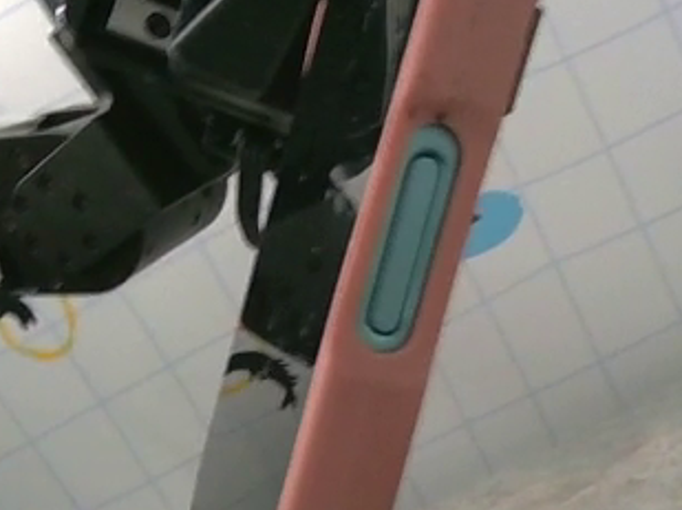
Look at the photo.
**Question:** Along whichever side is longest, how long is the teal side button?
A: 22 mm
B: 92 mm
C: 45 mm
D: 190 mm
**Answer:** A: 22 mm

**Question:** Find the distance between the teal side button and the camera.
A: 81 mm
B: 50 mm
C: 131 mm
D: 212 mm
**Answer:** A: 81 mm

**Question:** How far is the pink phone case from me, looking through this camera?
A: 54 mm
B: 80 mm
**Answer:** B: 80 mm

